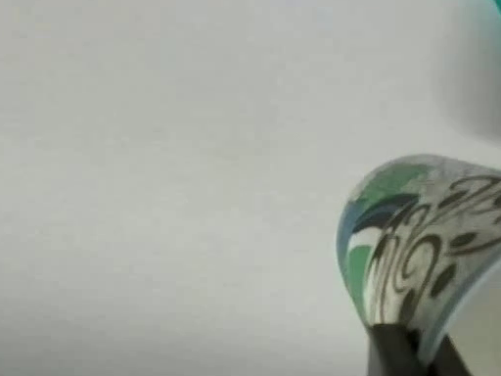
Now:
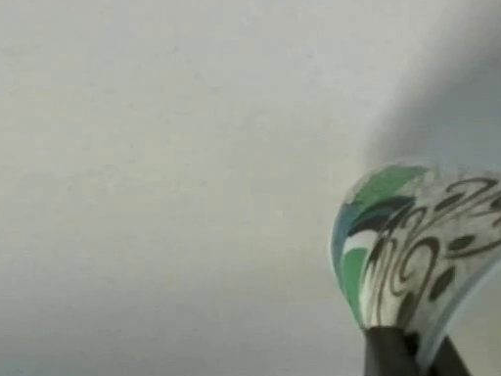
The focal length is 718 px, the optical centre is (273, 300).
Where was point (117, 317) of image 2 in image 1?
[56, 347]
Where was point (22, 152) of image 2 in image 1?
[10, 187]
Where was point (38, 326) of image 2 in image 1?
out of view
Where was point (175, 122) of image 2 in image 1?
[147, 191]
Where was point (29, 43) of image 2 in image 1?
[41, 101]
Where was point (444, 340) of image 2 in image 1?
on the gripper
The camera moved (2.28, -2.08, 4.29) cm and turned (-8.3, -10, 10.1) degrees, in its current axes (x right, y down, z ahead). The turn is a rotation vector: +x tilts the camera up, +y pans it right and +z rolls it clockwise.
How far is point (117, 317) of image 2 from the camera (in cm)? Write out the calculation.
In image 1: (56, 347)
Lens distortion: small
Corrected for the turn = (56, 347) rotated by (8.3, 10, -10.1) degrees = (189, 268)
Disparity in x = 189 - 117 = 72 px
Pixels from centre = 189 - 273 = -84 px
Depth = (focal length * move right - pixels from centre * move ahead) / disparity = (718 * 2.28 - (-84) * 4.29) / 72 = (1637.04 - (-360.36)) / 72 = 1997.4 / 72 = 27.7 cm
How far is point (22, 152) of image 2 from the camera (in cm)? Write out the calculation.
In image 1: (10, 187)
Lens distortion: small
Corrected for the turn = (10, 187) rotated by (8.3, 10, -10.1) degrees = (115, 123)
Disparity in x = 115 - 22 = 93 px
Pixels from centre = 115 - 273 = -158 px
Depth = (focal length * move right - pixels from centre * move ahead) / disparity = (718 * 2.28 - (-158) * 4.29) / 93 = (1637.04 - (-677.82)) / 93 = 2314.86 / 93 = 24.9 cm
